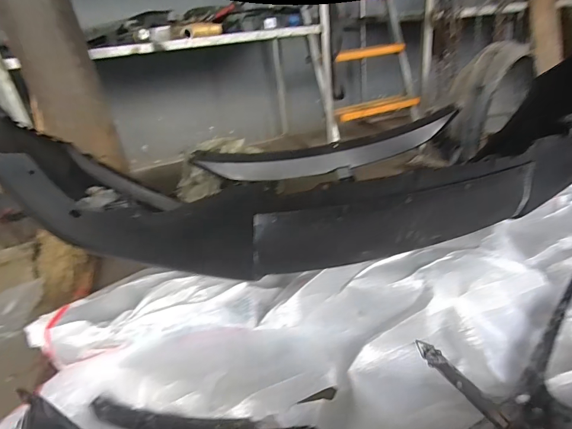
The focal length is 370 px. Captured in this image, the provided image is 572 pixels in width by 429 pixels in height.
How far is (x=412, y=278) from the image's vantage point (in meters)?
0.960

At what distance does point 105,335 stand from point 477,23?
8.225ft

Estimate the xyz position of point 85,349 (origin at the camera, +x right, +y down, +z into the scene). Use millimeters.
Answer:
(-532, 361, 1030)

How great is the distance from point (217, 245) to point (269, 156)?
59.4 centimetres

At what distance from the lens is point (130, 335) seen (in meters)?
1.053

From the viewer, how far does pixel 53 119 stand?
1.311 metres

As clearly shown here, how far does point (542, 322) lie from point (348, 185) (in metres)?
0.667

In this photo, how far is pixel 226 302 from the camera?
113.8 cm

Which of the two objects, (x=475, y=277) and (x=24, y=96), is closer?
(x=475, y=277)

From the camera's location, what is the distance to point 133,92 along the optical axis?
7.838 ft

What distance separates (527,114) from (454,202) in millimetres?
649

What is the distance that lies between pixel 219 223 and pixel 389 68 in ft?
6.786

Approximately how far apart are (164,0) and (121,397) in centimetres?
205.7

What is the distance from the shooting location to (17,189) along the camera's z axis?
0.718m

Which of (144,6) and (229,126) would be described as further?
(229,126)

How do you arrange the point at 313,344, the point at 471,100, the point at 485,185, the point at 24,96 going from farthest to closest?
the point at 471,100
the point at 24,96
the point at 313,344
the point at 485,185

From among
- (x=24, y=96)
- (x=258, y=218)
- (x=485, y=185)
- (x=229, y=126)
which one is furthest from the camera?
(x=229, y=126)

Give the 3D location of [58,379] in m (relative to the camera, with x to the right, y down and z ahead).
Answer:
(-0.541, 0.396, 0.930)

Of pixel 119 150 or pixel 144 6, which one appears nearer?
pixel 119 150

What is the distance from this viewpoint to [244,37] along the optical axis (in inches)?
69.01

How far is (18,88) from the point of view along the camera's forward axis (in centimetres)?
158.8

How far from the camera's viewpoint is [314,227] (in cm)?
90.9

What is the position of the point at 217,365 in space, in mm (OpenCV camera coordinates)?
(-186, 416, 1037)
